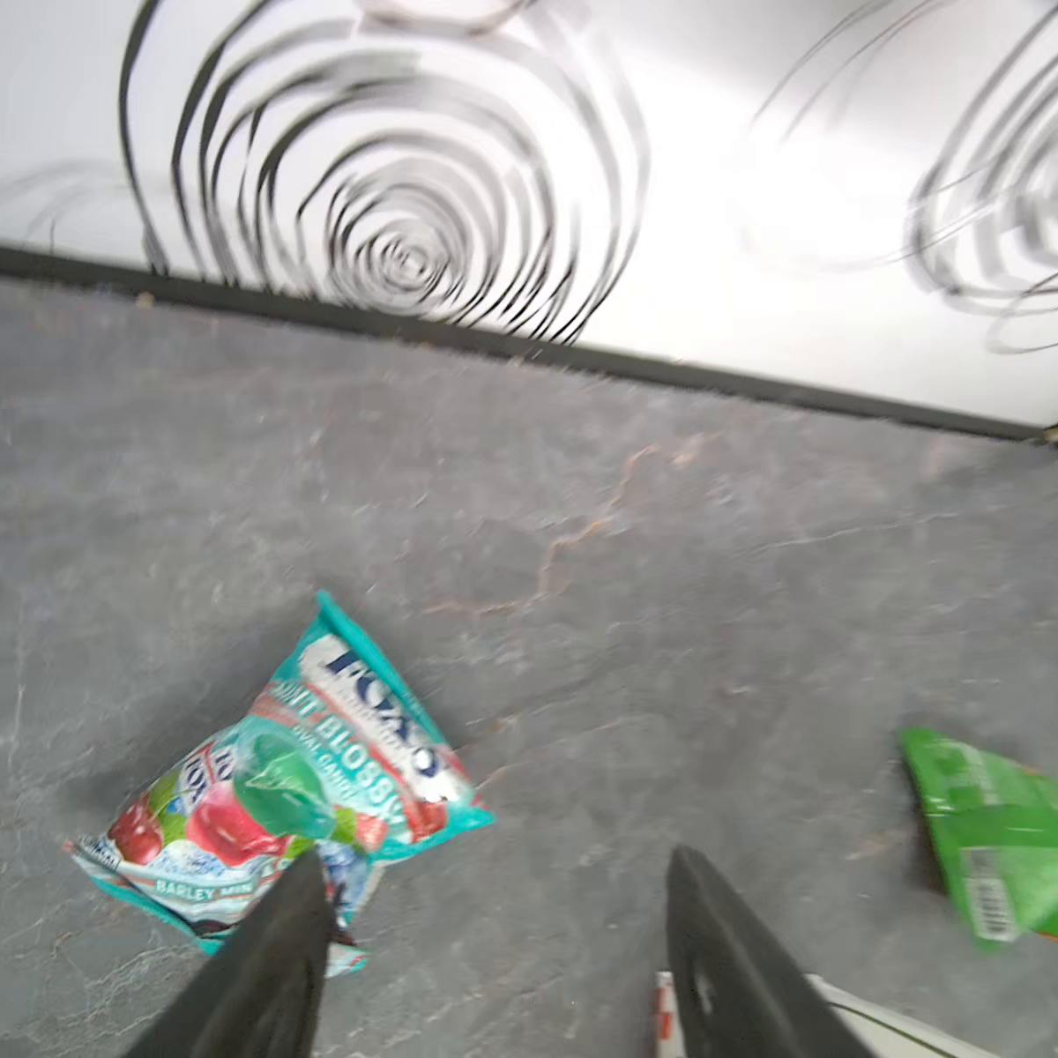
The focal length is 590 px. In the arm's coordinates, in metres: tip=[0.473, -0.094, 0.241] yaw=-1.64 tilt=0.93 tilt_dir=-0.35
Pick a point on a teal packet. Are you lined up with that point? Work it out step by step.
Teal packet: at (333, 773)
Spot straight below the gripper: (357, 834)
Offset right in the image ≈ -0.012 m
Offset up in the image ≈ 0.021 m
Image right, in the arm's axes = (cos(yaw), sin(yaw)) = (cos(-1.64), sin(-1.64)) = (-0.069, -0.998)
Image up, in the arm's axes = (-sin(yaw), cos(yaw)) = (0.998, -0.069)
Move = offset right * image right + offset up * image up = -0.012 * (-0.069, -0.998) + 0.021 * (0.998, -0.069) = (0.022, 0.011) m
New position = tip + move = (0.473, -0.094) + (0.022, 0.011) = (0.495, -0.083) m
Length of the move = sqrt(0.022^2 + 0.011^2) = 0.025 m
Lined up (within 0.02 m)? 0.025 >= 0.02, so no
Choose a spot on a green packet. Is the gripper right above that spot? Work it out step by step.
Green packet: at (1032, 872)
Spot straight below the gripper: (357, 834)
Offset right in the image ≈ 0.410 m
Offset up in the image ≈ -0.027 m
Image right, in the arm's axes = (cos(yaw), sin(yaw)) = (cos(-1.64), sin(-1.64)) = (-0.069, -0.998)
Image up, in the arm's axes = (-sin(yaw), cos(yaw)) = (0.998, -0.069)
Move = offset right * image right + offset up * image up = 0.410 * (-0.069, -0.998) + (-0.027) * (0.998, -0.069) = (-0.055, -0.407) m
New position = tip + move = (0.473, -0.094) + (-0.055, -0.407) = (0.418, -0.501) m
Length of the move = sqrt((-0.055)^2 + (-0.407)^2) = 0.411 m
Lined up (within 0.02 m)? 0.411 >= 0.02, so no
